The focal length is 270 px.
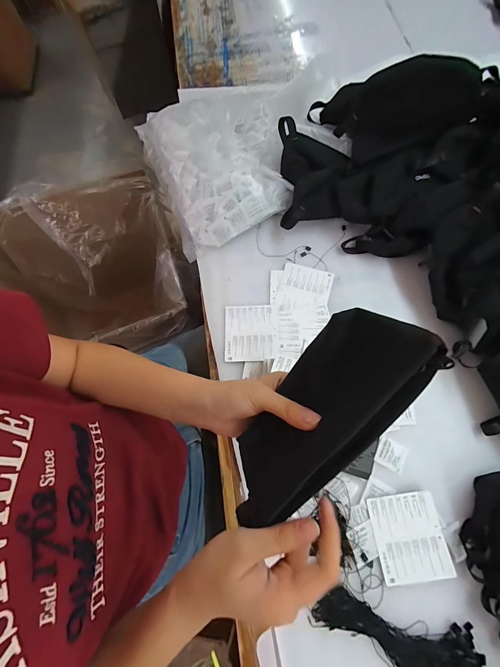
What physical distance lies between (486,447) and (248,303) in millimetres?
421

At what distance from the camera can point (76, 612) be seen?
0.201 metres

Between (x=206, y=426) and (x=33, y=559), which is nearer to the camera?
(x=33, y=559)

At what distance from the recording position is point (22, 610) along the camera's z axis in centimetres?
17.2

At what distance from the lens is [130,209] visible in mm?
799

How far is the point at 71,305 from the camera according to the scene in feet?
3.497

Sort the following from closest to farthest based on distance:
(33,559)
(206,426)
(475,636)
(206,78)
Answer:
(33,559) → (206,426) → (475,636) → (206,78)

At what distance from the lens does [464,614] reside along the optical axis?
343 millimetres

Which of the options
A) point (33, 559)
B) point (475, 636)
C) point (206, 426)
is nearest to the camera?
point (33, 559)

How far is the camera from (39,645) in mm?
174

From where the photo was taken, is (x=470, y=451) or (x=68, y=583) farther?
(x=470, y=451)

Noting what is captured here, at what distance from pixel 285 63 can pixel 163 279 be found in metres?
0.699

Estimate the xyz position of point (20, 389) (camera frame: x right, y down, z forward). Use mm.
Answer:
(-203, 49, 240)

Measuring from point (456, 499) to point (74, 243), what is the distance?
1.013m

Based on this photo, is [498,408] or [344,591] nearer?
[344,591]

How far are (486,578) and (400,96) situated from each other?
2.374ft

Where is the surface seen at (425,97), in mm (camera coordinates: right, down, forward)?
(299, -403, 464)

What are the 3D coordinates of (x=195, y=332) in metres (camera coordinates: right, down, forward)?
(-0.123, -0.001, 0.612)

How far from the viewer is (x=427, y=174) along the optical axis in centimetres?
47.6

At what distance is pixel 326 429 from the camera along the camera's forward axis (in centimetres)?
20.0

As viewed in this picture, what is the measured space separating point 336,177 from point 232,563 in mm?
565

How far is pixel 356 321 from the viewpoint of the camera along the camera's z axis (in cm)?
20.6

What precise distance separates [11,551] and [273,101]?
2.627 feet
